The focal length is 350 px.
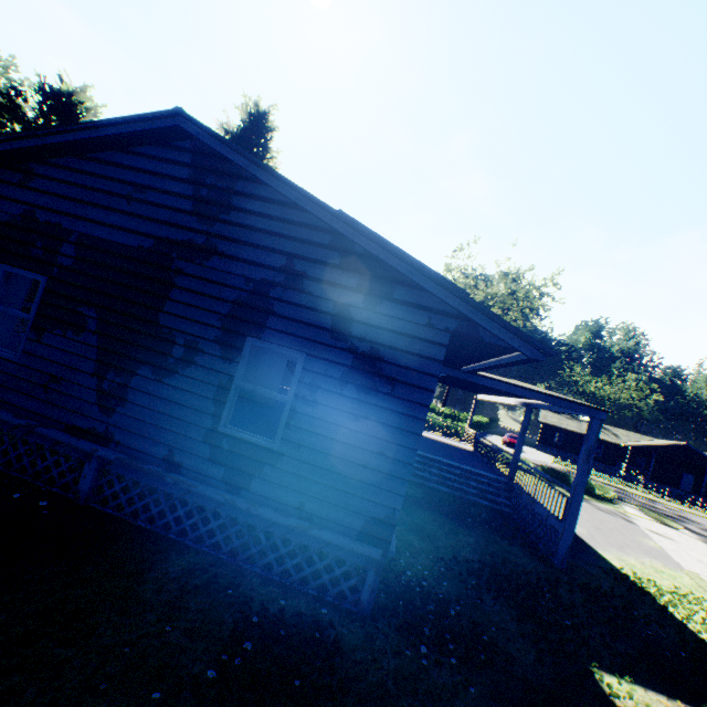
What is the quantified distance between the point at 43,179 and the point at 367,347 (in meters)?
6.84

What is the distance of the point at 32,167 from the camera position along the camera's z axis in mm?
6641

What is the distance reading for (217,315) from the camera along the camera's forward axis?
592 centimetres

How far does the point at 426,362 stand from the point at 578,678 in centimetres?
523

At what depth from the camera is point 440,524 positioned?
33.0 feet

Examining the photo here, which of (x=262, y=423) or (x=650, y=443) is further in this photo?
(x=650, y=443)

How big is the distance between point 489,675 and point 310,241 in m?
6.83

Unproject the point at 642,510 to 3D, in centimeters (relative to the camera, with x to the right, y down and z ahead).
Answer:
(1911, 1042, 2339)

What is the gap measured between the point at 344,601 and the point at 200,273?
572 centimetres

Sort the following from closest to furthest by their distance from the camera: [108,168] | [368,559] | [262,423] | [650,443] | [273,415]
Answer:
[368,559]
[108,168]
[262,423]
[273,415]
[650,443]

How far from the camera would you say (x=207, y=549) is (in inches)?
224

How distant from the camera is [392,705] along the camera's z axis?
3.94 meters

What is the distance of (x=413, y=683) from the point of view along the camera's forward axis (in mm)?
4324

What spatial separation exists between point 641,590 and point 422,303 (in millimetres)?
10590

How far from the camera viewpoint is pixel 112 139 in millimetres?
6184

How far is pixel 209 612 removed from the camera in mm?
4473

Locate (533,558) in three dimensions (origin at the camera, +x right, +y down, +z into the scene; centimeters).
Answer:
(484, 553, 954)

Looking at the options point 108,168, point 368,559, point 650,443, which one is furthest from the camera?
point 650,443

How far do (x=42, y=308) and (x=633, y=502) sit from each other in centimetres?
3630

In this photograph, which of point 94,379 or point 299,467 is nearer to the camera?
point 299,467

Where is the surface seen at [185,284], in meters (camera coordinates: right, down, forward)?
(-2.88, -1.18, 6.05)

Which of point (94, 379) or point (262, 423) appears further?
point (262, 423)

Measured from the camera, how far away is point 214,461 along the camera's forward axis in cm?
570
